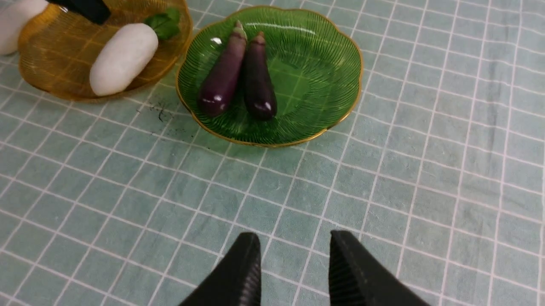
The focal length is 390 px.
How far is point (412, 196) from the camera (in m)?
0.463
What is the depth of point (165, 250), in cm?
43.8
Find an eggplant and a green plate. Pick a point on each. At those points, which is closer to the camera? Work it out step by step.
Eggplant: pixel (216, 92), depth: about 49.4 cm
Green plate: pixel (315, 60), depth: about 57.0 cm
Depths: 49.4 < 57.0
Answer: eggplant
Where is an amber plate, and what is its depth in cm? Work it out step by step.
Location: (63, 41)
Opposite edges: (19, 51), (186, 51)
Apparent size = 186 - 19 = 167 px
Actual size: about 23.9 cm
Distance from the camera = focal length * actual size / apparent size = 390 * 23.9 / 167 = 55.8 cm
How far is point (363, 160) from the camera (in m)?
0.489
